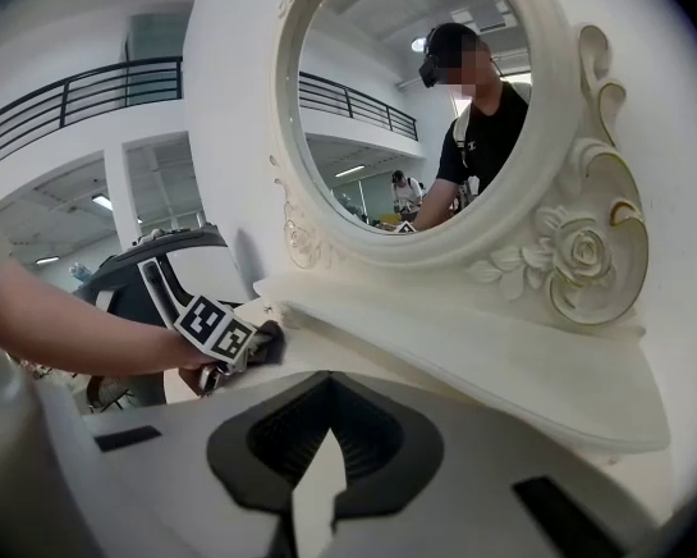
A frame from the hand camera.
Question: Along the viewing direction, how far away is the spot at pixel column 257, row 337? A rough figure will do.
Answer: 34 centimeters

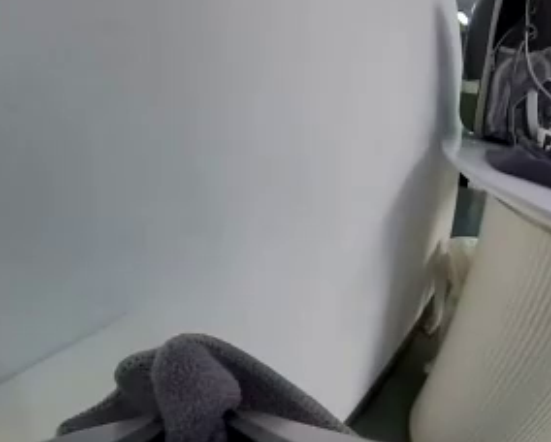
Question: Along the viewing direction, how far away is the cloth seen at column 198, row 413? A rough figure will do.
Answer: 8 centimeters

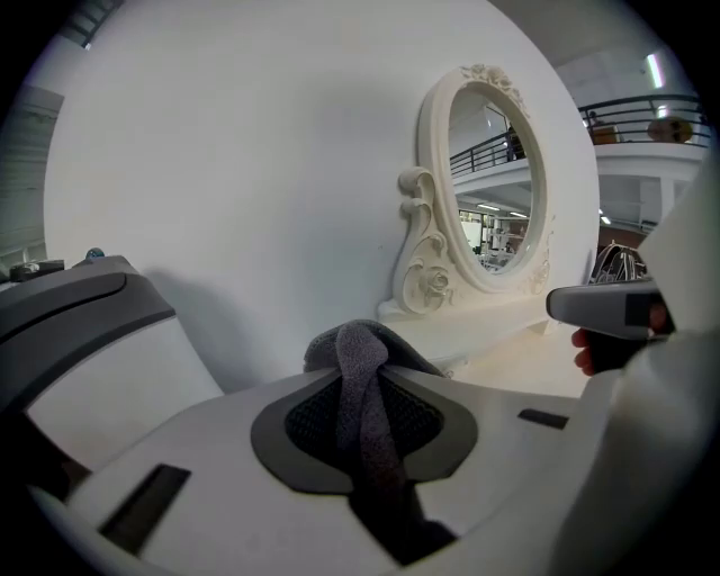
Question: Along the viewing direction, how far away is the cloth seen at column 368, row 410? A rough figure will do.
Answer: 9 centimeters

